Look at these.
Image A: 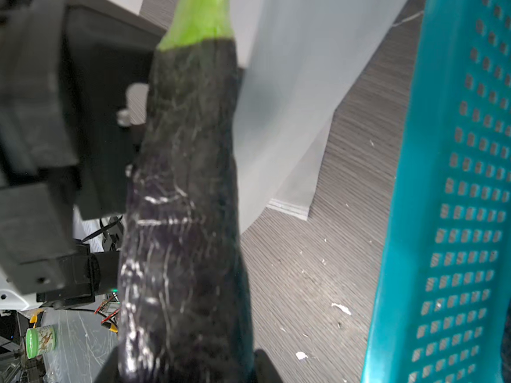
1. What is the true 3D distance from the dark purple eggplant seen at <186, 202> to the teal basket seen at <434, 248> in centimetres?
Roughly 12.5 centimetres
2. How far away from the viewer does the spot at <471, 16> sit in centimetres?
Roughly 13.8 centimetres
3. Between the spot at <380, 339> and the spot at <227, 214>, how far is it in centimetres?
Roughly 11.1 centimetres
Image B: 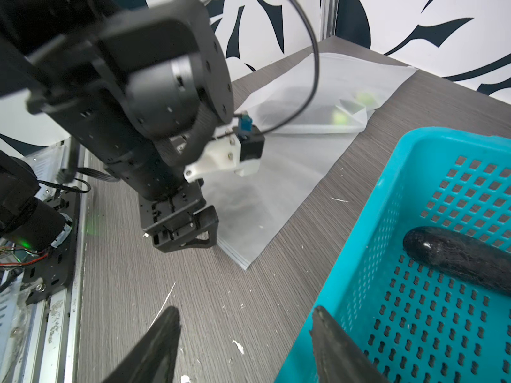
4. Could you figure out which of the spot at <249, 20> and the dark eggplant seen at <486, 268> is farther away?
The spot at <249, 20>
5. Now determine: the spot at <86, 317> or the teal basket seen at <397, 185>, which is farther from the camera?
The spot at <86, 317>
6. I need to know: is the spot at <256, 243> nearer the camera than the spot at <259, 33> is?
Yes
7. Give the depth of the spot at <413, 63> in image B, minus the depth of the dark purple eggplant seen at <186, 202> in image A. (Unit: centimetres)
42.7 centimetres
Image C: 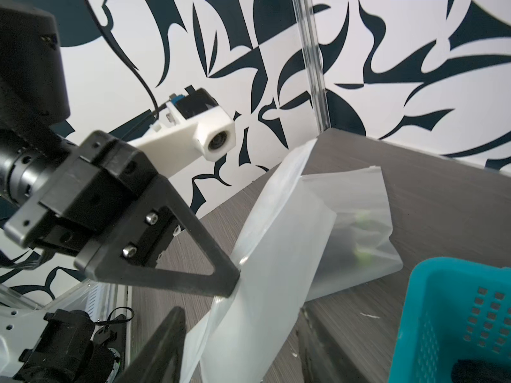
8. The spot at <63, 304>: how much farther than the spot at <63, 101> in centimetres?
Roughly 42.6 centimetres
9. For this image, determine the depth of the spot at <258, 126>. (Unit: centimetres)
Roughly 66.1 centimetres
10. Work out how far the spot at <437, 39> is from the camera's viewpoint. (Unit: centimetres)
Roughly 39.7 centimetres
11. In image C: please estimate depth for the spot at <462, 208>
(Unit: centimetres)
Roughly 36.5 centimetres
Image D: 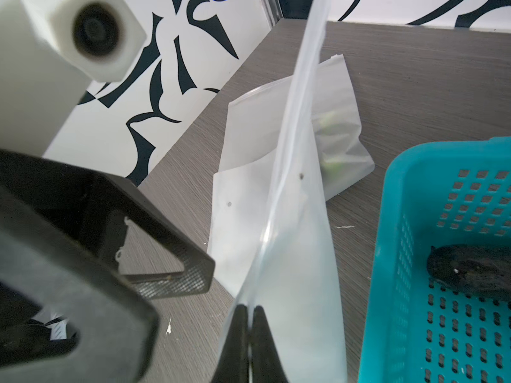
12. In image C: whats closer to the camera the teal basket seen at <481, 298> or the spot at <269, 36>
The teal basket seen at <481, 298>
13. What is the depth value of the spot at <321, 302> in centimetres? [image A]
Roughly 27.3 centimetres
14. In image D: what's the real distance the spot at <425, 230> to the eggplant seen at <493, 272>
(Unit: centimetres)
Roughly 6.4 centimetres
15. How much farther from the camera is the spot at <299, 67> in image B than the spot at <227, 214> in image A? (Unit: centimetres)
47.4 centimetres
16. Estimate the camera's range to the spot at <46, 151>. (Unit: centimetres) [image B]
Roughly 51.5 centimetres
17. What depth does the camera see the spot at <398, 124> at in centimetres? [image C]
Roughly 53.4 centimetres
